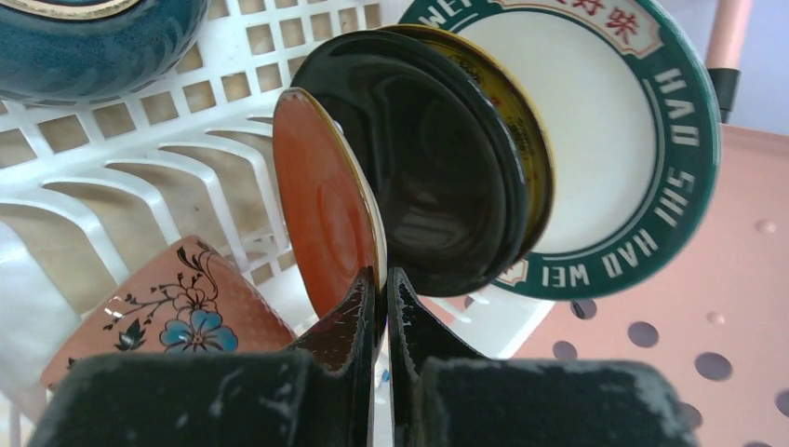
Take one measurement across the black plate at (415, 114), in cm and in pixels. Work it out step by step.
Physical size ≈ 13.3 cm
Edge pixels: (359, 31), (492, 278)
Apparent size = √((492 - 359)² + (278 - 31)²) = 281 px
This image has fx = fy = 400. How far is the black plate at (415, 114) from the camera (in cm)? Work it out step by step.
Depth = focal length × physical size / apparent size = 400 × 13.3 / 281 = 18.9 cm
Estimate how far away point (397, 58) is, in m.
0.173
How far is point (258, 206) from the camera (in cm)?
20.9
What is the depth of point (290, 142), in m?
0.173
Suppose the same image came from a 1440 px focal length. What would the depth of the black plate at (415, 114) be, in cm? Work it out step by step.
Depth = focal length × physical size / apparent size = 1440 × 13.3 / 281 = 68.2 cm
